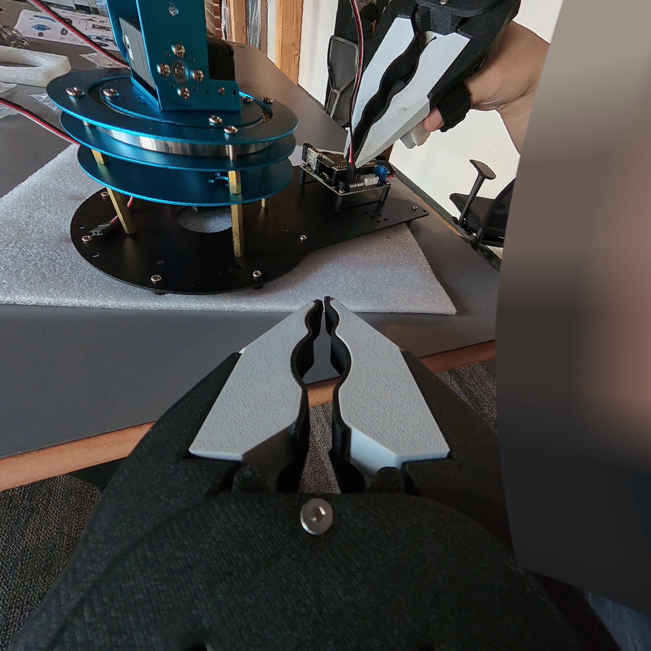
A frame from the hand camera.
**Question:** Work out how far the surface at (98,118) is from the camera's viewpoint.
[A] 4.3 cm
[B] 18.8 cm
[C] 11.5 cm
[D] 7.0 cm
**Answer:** C

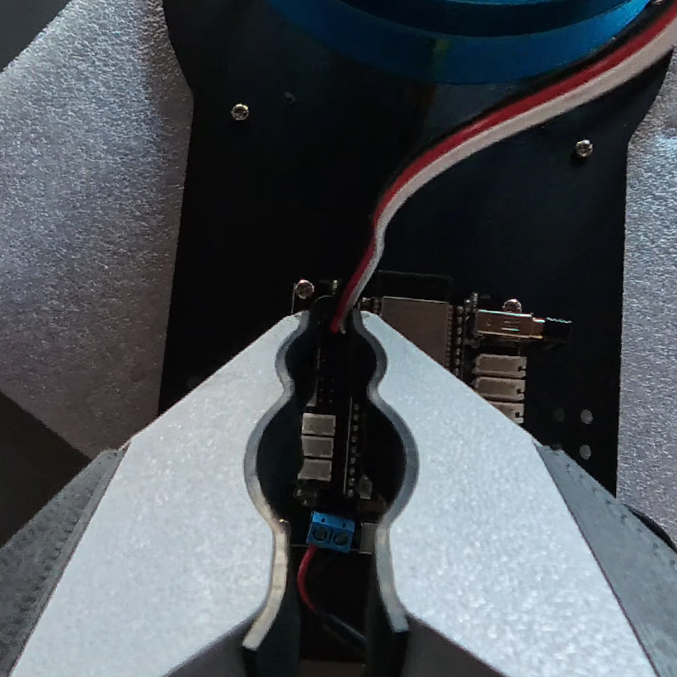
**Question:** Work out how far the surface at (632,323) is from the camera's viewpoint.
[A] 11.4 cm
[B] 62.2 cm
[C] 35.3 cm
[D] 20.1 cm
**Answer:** D

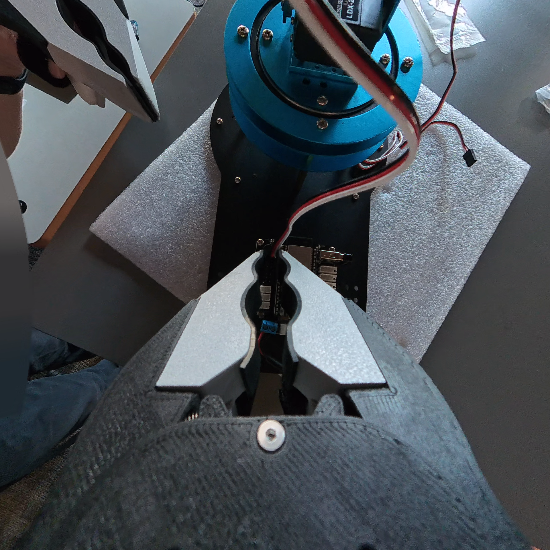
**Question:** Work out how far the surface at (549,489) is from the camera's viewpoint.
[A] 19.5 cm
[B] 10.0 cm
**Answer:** A

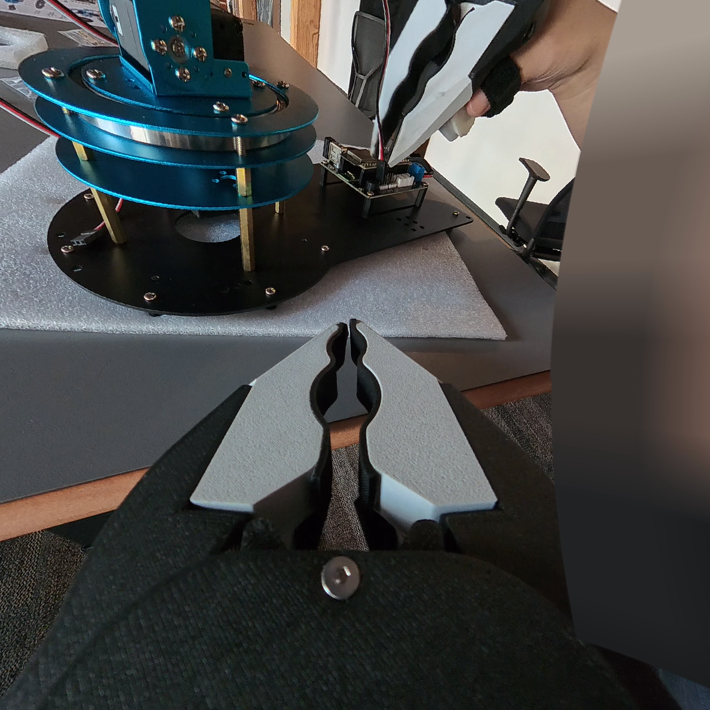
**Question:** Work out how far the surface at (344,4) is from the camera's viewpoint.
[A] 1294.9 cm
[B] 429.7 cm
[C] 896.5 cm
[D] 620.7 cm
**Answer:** B

